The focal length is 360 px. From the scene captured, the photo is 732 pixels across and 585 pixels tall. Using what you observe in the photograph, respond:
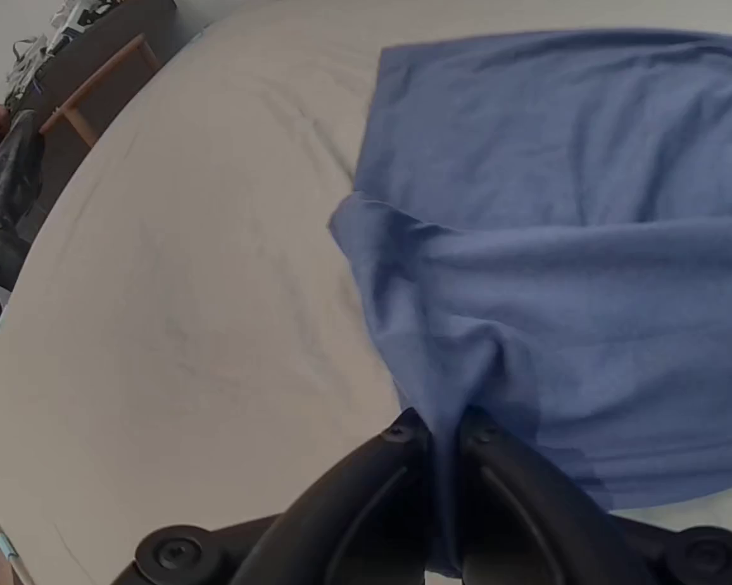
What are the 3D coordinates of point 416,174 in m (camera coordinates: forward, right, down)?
(0.213, 0.030, -0.073)

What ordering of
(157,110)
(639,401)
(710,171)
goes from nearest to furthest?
(639,401), (710,171), (157,110)

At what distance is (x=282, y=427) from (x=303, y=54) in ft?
1.421

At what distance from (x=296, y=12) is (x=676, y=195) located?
0.715m

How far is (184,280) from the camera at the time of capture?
24.6 centimetres

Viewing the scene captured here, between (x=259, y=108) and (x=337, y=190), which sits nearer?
(x=337, y=190)

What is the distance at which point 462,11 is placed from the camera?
33.1 cm

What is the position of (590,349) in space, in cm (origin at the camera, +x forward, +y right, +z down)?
(11.9, 8.5, 2.4)

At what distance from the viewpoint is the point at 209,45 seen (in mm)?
662

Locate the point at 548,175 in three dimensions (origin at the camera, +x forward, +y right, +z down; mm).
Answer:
(178, 102, -66)

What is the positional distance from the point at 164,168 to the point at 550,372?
1.381ft

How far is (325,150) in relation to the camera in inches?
10.21

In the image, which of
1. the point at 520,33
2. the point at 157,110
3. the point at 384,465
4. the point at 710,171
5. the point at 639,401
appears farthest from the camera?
the point at 157,110

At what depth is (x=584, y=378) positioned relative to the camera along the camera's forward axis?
0.114m

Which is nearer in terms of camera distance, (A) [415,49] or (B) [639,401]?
(B) [639,401]

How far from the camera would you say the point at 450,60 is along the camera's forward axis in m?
0.273

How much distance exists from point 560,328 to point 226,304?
0.188m

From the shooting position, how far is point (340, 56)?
1.153 feet

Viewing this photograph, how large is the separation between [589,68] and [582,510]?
1.016 feet

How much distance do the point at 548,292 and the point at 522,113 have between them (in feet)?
0.492

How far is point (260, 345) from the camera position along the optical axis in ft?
0.641

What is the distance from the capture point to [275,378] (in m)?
0.182
